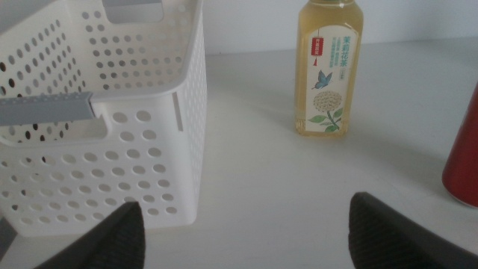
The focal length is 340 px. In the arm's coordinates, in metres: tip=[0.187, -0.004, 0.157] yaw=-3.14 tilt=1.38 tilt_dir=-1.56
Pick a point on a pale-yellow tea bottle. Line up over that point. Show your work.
Pale-yellow tea bottle: pixel (329, 70)
Spot straight below the gripper: below the image
Offset right in the image ~ 0.083 m
Offset up in the image ~ 0.225 m
Image right, in the arm's axes = (cos(yaw), sin(yaw)) = (cos(-3.14), sin(-3.14)) = (-1.000, -0.002)
Image up, in the arm's axes = (-sin(yaw), cos(yaw)) = (0.002, -1.000)
Move = offset right * image right + offset up * image up = 0.083 * (-1.000, -0.002) + 0.225 * (0.002, -1.000) = (-0.083, -0.225) m
New position = tip + move = (0.187, -0.004) + (-0.083, -0.225) = (0.104, -0.229) m
Distance to move = sqrt((-0.083)**2 + (-0.225)**2) = 0.240 m
Lined up to begin with (within 0.02 m)? 0.240 >= 0.02, so no
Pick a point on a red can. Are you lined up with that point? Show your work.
Red can: pixel (462, 161)
Spot straight below the gripper: below the image
Offset right in the image ~ 0.175 m
Offset up in the image ~ 0.135 m
Image right, in the arm's axes = (cos(yaw), sin(yaw)) = (cos(-3.14), sin(-3.14)) = (-1.000, -0.002)
Image up, in the arm's axes = (-sin(yaw), cos(yaw)) = (0.002, -1.000)
Move = offset right * image right + offset up * image up = 0.175 * (-1.000, -0.002) + 0.135 * (0.002, -1.000) = (-0.175, -0.135) m
New position = tip + move = (0.187, -0.004) + (-0.175, -0.135) = (0.012, -0.139) m
Distance to move = sqrt((-0.175)**2 + (-0.135)**2) = 0.221 m
Lined up (within 0.02 m)? 0.221 >= 0.02, so no
